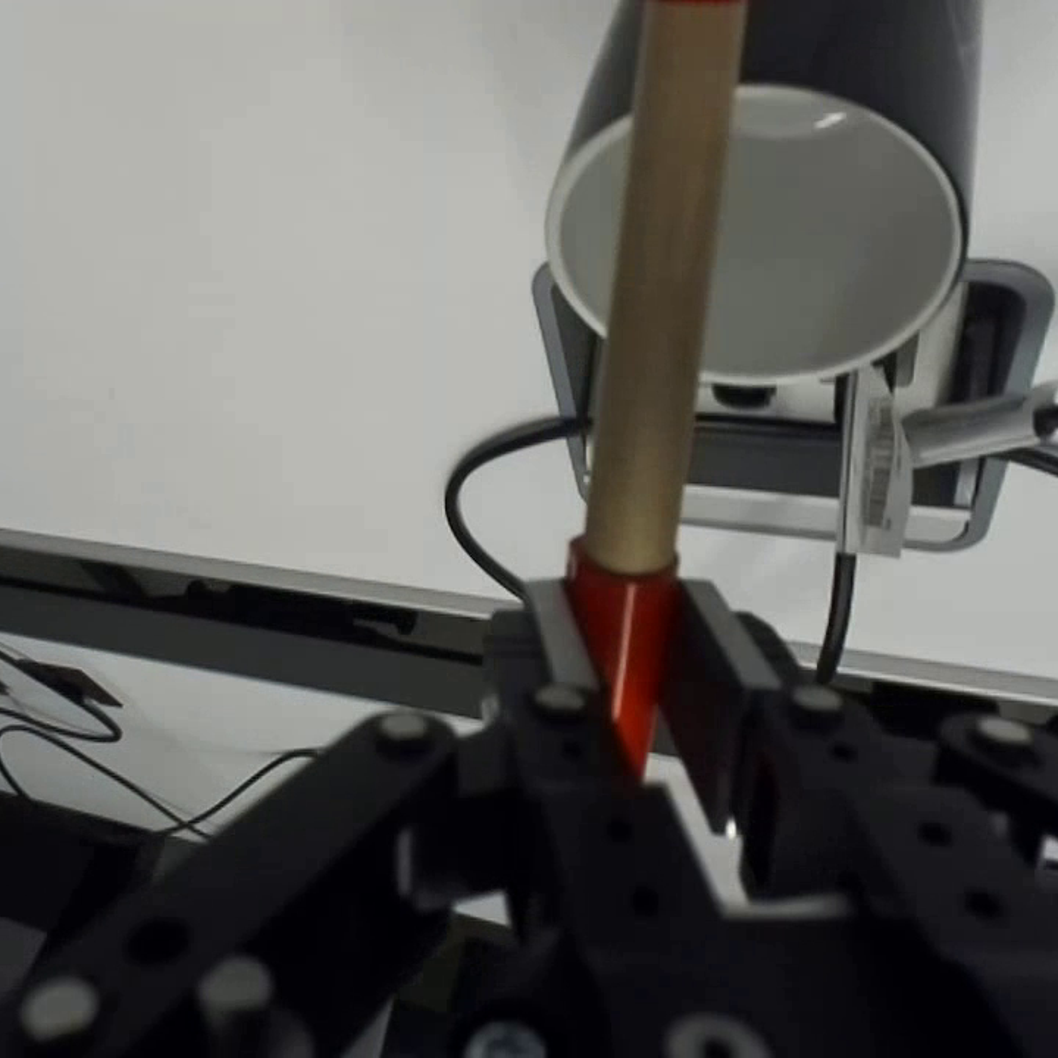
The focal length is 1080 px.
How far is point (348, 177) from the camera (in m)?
0.372
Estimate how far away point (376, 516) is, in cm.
56.6
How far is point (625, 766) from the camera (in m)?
0.114
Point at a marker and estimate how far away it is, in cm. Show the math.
Position in the image: (660, 281)
Opposite edges: (598, 377), (697, 389)
Size in the image = √((697 - 598)² + (389 - 377)²) = 100 px
Real size ≈ 1.3 cm
Depth = focal length × real size / size in the image = 1080 × 1.3 / 100 = 14.0 cm
